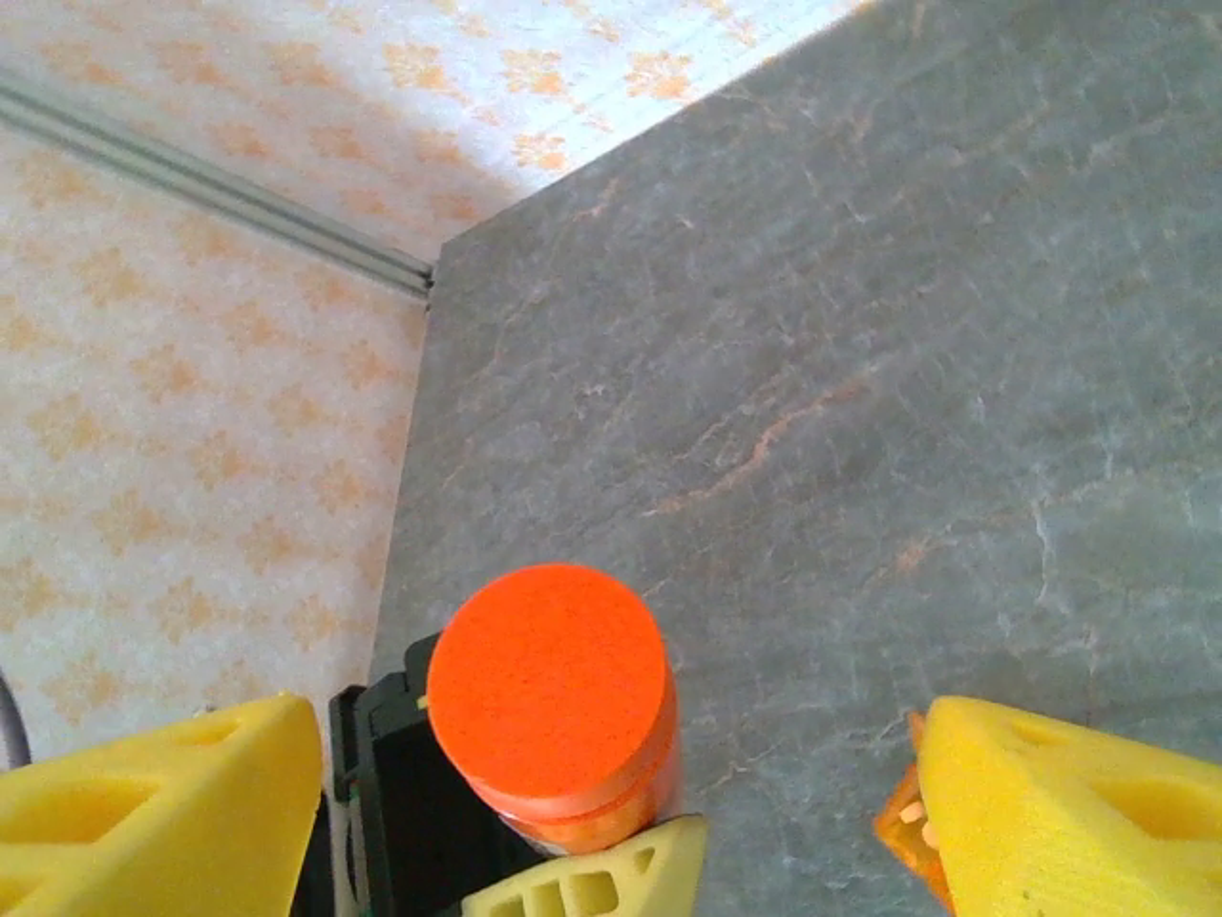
How wide is the orange cylindrical plastic bottle, for grasping purposes in millimeters? A rough figure will do. Return JSON.
Answer: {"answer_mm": 47}
What depth would a depth sensor at the camera report for the orange cylindrical plastic bottle in millimeters? A rough figure will do. Return JSON.
Answer: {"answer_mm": 151}
